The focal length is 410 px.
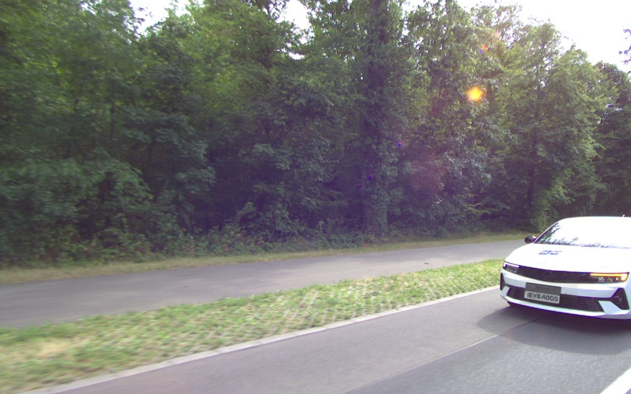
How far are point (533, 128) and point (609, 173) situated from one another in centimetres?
1428

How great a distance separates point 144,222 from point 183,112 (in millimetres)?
4054

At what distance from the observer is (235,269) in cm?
911

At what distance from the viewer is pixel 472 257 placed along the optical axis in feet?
38.9

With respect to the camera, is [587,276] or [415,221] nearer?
[587,276]

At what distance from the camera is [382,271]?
9492mm

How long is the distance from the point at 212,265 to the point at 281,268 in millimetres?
1553

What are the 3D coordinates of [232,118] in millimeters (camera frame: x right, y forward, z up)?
(-3058, 15578, 2788)

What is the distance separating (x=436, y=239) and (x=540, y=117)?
1157cm

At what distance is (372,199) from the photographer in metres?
16.9

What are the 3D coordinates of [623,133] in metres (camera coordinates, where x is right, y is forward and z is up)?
(23.40, 30.48, 4.63)

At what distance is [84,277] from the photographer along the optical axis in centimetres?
789

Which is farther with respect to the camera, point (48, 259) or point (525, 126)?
point (525, 126)

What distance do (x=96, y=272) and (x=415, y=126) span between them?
14.8 meters

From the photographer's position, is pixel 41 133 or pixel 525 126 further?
pixel 525 126

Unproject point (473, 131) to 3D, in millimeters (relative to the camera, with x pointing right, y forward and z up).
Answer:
(8044, 20747, 3200)

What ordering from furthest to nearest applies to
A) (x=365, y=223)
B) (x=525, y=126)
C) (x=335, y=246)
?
(x=525, y=126)
(x=365, y=223)
(x=335, y=246)

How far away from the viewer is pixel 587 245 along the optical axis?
5821mm

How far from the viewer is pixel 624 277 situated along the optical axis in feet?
15.9

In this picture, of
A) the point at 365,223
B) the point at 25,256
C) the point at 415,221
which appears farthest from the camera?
the point at 415,221

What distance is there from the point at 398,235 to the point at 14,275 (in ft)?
42.3

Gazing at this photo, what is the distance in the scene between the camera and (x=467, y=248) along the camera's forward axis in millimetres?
14391

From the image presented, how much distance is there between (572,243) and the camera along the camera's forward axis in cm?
600
